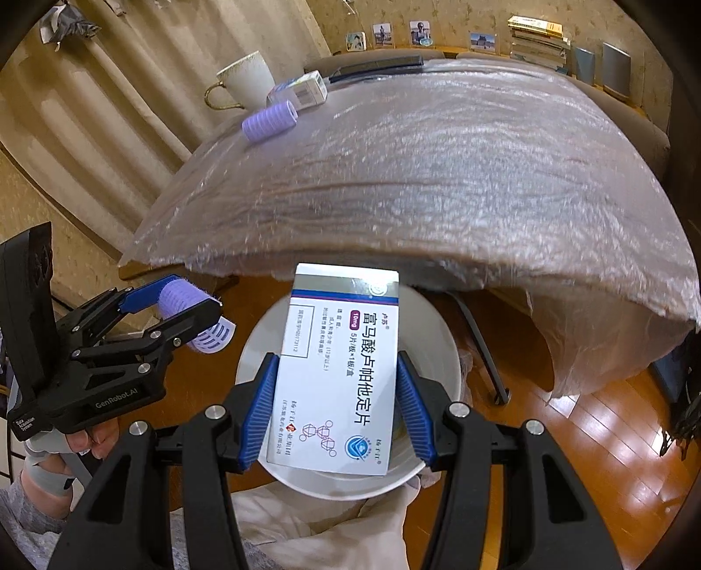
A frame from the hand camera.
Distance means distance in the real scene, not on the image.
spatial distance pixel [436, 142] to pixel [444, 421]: 21.5 cm
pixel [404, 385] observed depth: 9.7 cm
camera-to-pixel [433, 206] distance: 16.3 cm
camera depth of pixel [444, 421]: 7.2 cm
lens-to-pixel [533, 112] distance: 17.7 cm
